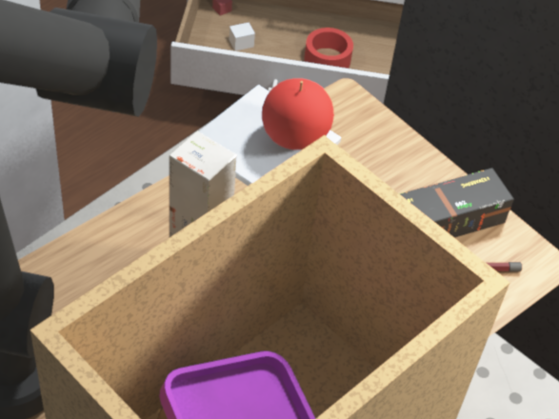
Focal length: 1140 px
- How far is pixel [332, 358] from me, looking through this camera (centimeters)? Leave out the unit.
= 107.2
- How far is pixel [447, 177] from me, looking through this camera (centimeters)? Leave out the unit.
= 123.3
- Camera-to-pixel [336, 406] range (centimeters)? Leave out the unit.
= 79.1
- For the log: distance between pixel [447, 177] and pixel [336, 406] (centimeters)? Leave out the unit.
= 49.5
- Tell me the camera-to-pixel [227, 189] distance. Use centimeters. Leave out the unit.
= 100.9
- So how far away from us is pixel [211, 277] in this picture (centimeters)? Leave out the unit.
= 93.6
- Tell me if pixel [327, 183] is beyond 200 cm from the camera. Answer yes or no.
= no
